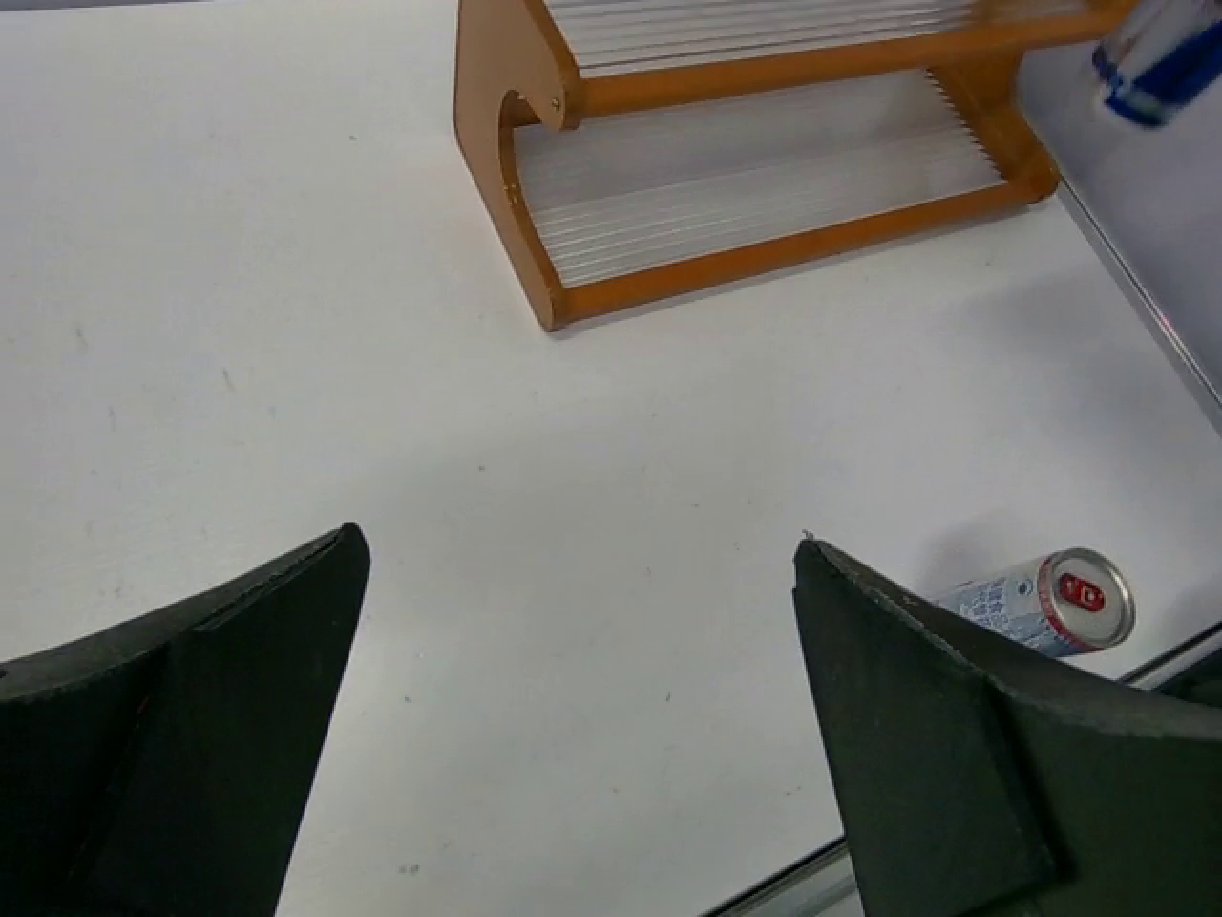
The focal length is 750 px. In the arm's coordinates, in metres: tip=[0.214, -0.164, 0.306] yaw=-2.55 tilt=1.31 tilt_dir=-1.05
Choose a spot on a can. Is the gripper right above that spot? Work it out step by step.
Can: at (1159, 58)
Spot straight below the gripper: (466, 706)
Gap right in the picture ≈ 0.277 m
Gap up in the picture ≈ 0.274 m
Picture right, in the arm's axes = (cos(yaw), sin(yaw)) = (cos(-2.55), sin(-2.55)) = (-0.830, -0.558)
Picture up, in the arm's axes = (-sin(yaw), cos(yaw)) = (0.558, -0.830)
Move = gap right * picture right + gap up * picture up = 0.277 * (-0.830, -0.558) + 0.274 * (0.558, -0.830) = (-0.077, -0.382) m
New position = tip + move = (0.214, -0.164) + (-0.077, -0.382) = (0.137, -0.546) m
Length of the move = sqrt((-0.077)^2 + (-0.382)^2) = 0.390 m
Lined up (within 0.02 m)? 0.390 >= 0.02, so no
